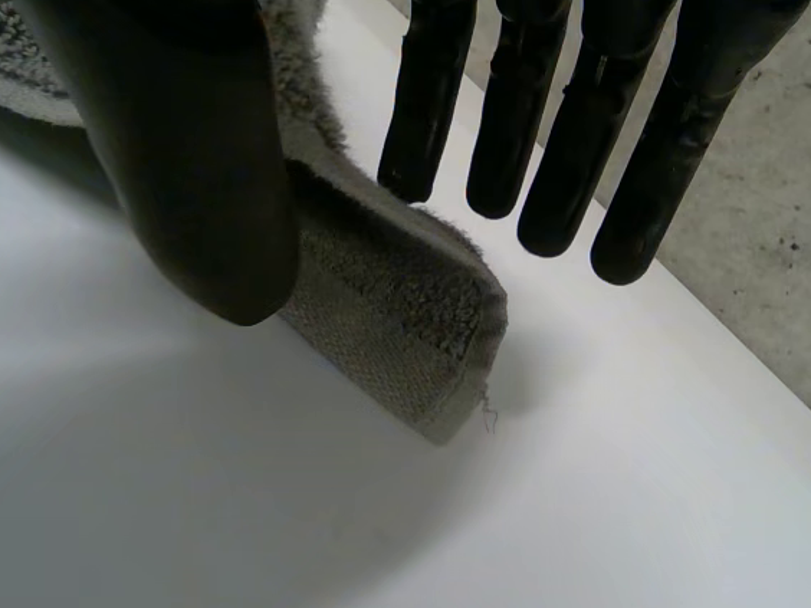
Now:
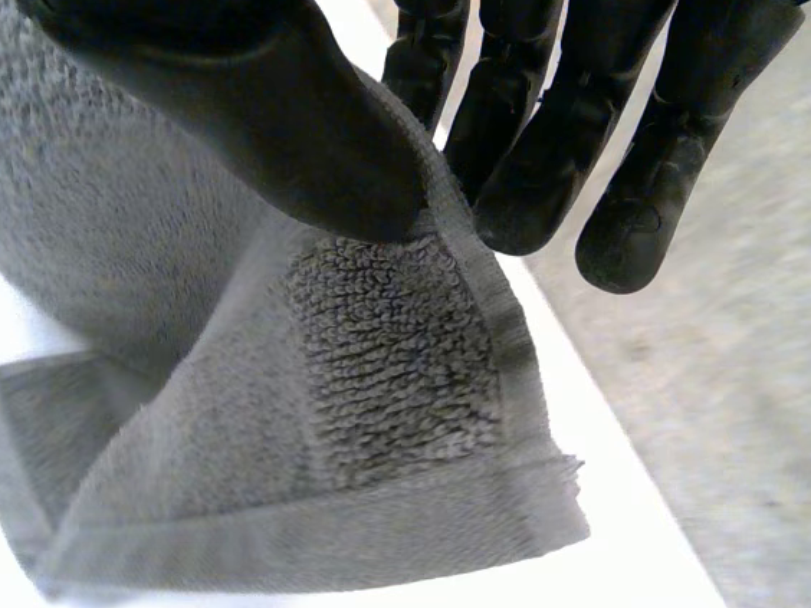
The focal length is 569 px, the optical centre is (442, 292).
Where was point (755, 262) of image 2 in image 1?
out of view
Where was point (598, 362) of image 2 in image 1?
[722, 288]
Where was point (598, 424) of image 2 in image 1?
[754, 375]
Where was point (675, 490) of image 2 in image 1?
out of view
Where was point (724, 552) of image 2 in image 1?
out of view
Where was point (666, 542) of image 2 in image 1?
out of view
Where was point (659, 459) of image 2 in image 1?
out of view
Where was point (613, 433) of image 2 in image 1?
[776, 386]
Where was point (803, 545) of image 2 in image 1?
out of view
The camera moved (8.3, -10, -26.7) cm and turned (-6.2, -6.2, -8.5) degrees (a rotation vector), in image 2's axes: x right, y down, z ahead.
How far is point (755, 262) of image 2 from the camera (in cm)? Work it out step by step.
Same point in image 1: out of view, so can't triangulate
Estimated depth: about 57.1 cm
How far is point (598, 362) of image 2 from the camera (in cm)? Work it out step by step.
Same point in image 1: (722, 288)
Lens distortion: small
With the camera's turn undone = (722, 288) rotated by (6.2, 6.2, 8.5) degrees = (806, 273)
Parallax in x = 806 - 598 = 208 px
Pixels from centre = 806 - 442 = 364 px
Depth = (focal length * move right - pixels from centre * move ahead) / parallax = (569 * 8.3 - 364 * (-26.7)) / 208 = (4722.7 - (-9718.8)) / 208 = 14441.5 / 208 = 69.4 cm
